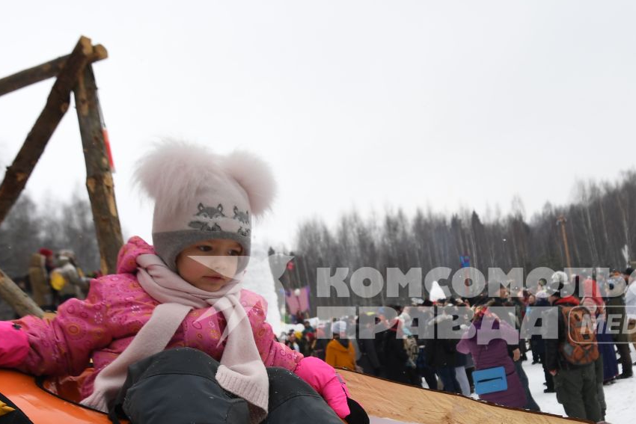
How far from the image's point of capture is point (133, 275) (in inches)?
104

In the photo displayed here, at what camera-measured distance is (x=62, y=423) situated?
2160 millimetres

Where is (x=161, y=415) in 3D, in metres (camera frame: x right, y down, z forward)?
(-0.39, 0.52, 1.93)

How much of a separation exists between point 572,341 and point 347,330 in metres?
4.37

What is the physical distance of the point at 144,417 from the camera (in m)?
1.98

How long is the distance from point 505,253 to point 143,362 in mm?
46821

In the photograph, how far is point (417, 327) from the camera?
31.5 feet

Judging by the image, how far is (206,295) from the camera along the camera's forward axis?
98.1 inches

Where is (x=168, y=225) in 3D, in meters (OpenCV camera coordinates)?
(-0.47, 0.06, 2.56)

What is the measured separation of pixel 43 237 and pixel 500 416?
54.0 metres

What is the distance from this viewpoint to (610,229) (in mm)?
46629

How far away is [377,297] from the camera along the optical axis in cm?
3696

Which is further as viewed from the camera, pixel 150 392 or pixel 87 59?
pixel 87 59

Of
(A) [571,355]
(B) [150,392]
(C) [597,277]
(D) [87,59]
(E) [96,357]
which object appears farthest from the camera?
(C) [597,277]

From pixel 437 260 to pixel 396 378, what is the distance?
43190 millimetres

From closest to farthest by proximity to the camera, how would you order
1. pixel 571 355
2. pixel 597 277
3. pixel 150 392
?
pixel 150 392, pixel 571 355, pixel 597 277

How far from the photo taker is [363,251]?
59.2m

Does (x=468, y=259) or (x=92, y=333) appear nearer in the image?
(x=92, y=333)

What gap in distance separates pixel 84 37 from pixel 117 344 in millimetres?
2984

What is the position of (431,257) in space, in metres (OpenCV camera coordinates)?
(8.56, 3.43, 54.58)

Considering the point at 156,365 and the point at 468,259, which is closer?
the point at 156,365

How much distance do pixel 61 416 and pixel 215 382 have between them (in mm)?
437

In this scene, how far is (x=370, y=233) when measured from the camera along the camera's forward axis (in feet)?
214
